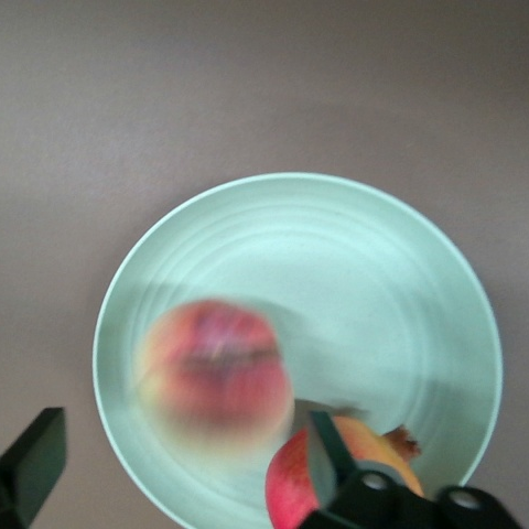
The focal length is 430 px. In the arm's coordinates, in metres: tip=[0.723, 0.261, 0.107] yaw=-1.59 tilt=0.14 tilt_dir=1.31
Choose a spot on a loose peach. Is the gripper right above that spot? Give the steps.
Loose peach: pixel (214, 376)
Going straight down, the gripper lands at: (216, 360)
Offset right in the image ~ -0.001 m
Offset up in the image ~ -0.008 m
Image right, in the arm's axes = (cos(yaw), sin(yaw)) = (cos(-1.59), sin(-1.59)) = (-0.019, -1.000)
Image up, in the arm's axes = (-sin(yaw), cos(yaw)) = (1.000, -0.019)
Move = offset right * image right + offset up * image up = -0.001 * (-0.019, -1.000) + (-0.008) * (1.000, -0.019) = (-0.008, 0.001) m
Goal = tip + move = (0.723, 0.261) + (-0.008, 0.001) = (0.715, 0.262) m
Length of the move = sqrt((-0.008)**2 + 0.001**2) = 0.008 m
Lined up (within 0.02 m)? 0.008 < 0.02, so yes
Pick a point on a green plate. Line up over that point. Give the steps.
Green plate: pixel (392, 277)
Going straight down, the gripper lands at: (216, 360)
Offset right in the image ~ 0.102 m
Offset up in the image ~ 0.045 m
Image right, in the arm's axes = (cos(yaw), sin(yaw)) = (cos(-1.59), sin(-1.59)) = (-0.019, -1.000)
Image up, in the arm's axes = (-sin(yaw), cos(yaw)) = (1.000, -0.019)
Move = offset right * image right + offset up * image up = 0.102 * (-0.019, -1.000) + 0.045 * (1.000, -0.019) = (0.043, -0.103) m
Goal = tip + move = (0.723, 0.261) + (0.043, -0.103) = (0.766, 0.158) m
Length of the move = sqrt(0.043**2 + (-0.103)**2) = 0.112 m
Already lined up (within 0.02 m)? 0.112 >= 0.02, so no
